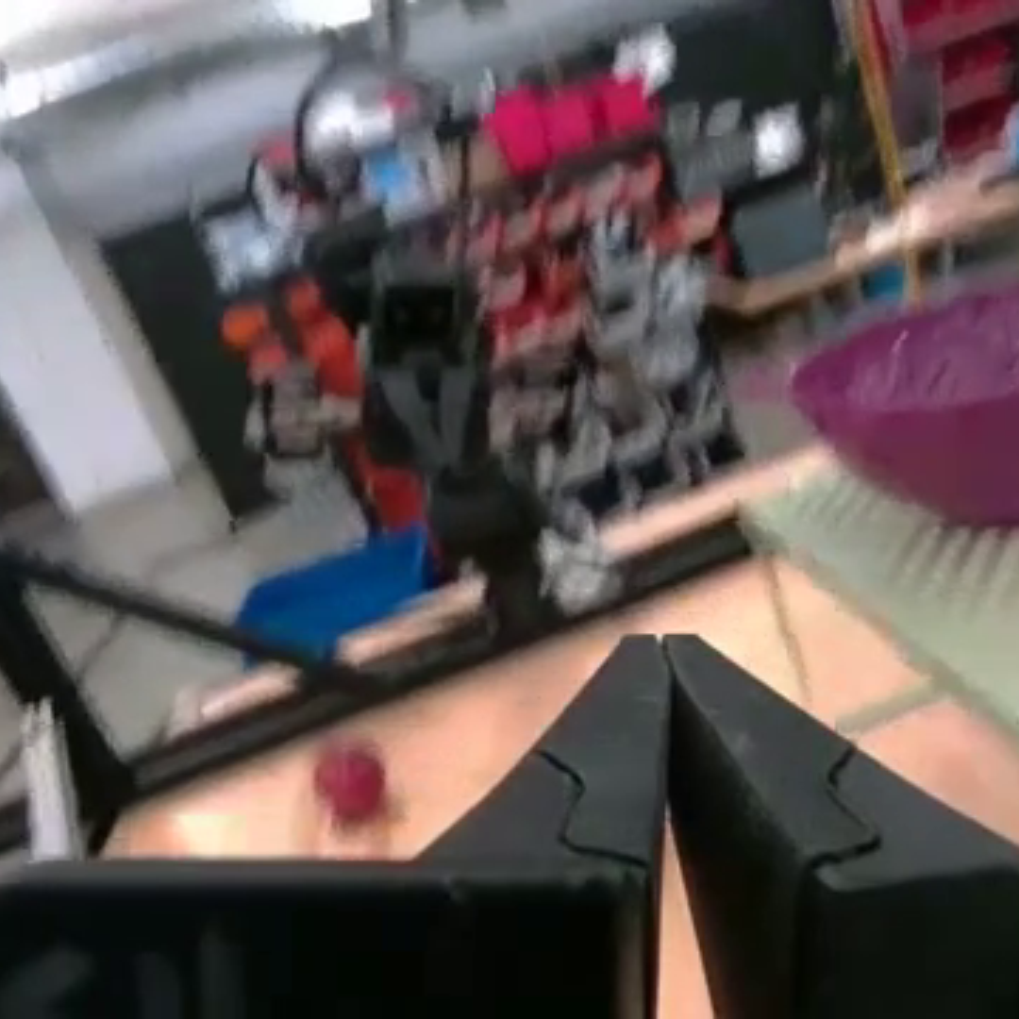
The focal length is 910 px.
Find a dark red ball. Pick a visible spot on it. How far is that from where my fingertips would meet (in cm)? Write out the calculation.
Where the fingertips would meet: at (660, 670), depth ≈ 10.9 cm
Dark red ball: at (346, 774), depth ≈ 59.3 cm
Ahead = object depth − fingertip depth = 59.3 − 10.9 = 48.4 cm
Right of the fingertips ≈ -15.7 cm
Down from the fingertips ≈ 15.0 cm
Total distance = √(ahead² + right² + down²) = √(48.4² + (-15.7)² + 15.0²) = 53.0 cm
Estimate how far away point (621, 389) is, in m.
2.39
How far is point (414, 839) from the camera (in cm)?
56.3
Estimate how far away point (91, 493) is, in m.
4.71
